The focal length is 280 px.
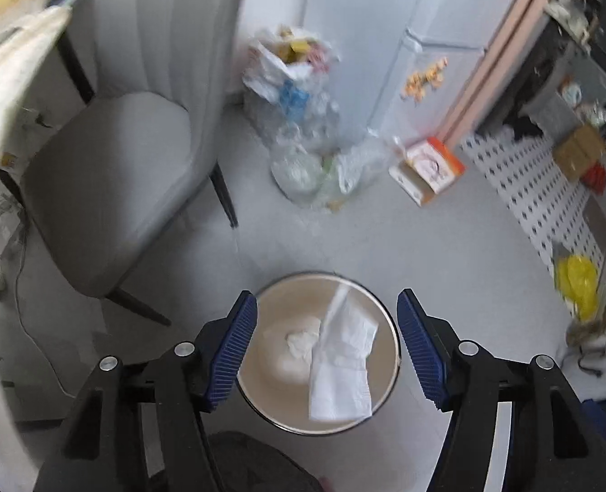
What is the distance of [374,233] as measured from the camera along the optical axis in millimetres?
943

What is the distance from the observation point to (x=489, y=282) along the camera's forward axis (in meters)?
0.924

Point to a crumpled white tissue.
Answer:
[300, 341]

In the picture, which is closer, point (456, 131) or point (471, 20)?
point (471, 20)

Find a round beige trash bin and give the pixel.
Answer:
(281, 405)

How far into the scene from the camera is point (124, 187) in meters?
0.406

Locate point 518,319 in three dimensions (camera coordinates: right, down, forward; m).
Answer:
(0.884, 0.330, 0.871)

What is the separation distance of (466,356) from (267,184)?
94.6cm

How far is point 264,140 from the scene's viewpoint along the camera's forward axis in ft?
3.319

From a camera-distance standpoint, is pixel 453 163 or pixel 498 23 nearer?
pixel 498 23

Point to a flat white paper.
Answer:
(342, 365)

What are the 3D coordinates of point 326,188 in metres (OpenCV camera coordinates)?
(0.072, -0.175, 0.840)

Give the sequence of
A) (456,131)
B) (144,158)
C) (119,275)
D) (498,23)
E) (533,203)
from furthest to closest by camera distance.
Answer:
1. (533,203)
2. (456,131)
3. (498,23)
4. (144,158)
5. (119,275)

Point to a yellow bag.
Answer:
[577,283]

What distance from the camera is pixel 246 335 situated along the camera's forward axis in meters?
0.107

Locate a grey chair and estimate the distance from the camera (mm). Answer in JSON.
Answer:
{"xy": [113, 188], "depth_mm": 402}

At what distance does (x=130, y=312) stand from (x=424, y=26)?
1.139 meters

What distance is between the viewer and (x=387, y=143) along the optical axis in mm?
748

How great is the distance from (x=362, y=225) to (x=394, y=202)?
0.178 meters

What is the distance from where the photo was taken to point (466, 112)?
89.9 centimetres

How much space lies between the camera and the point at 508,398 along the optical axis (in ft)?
0.191

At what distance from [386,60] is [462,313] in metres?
0.874
